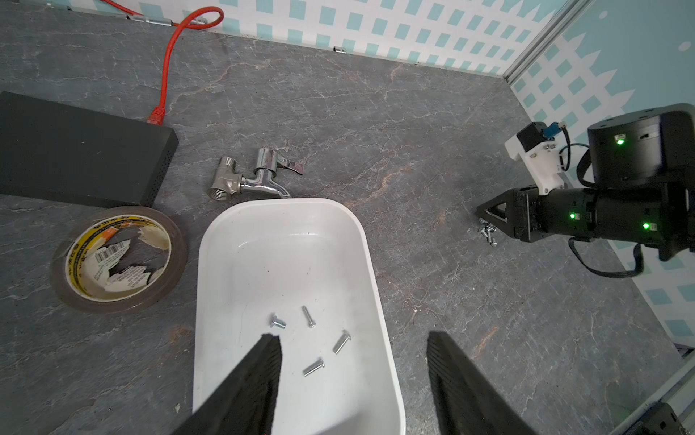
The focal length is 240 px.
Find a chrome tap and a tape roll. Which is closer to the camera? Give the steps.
Chrome tap: pixel (230, 183), depth ≈ 29.5 cm
Tape roll: pixel (73, 286), depth ≈ 21.4 cm
Compare the depths: 21.4 < 29.5
Closer to the camera: tape roll
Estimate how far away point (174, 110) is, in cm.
33.8
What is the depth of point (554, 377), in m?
0.346
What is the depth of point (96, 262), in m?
0.233
